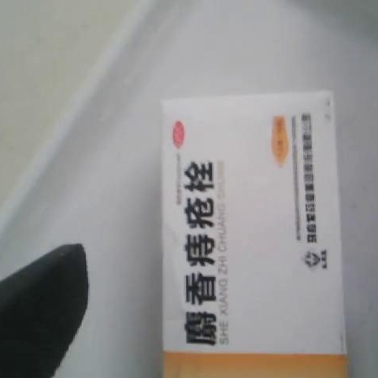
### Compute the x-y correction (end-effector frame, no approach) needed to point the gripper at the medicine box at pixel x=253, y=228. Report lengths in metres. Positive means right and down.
(0.003, -0.013)

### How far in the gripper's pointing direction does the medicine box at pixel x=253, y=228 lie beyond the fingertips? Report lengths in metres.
0.006

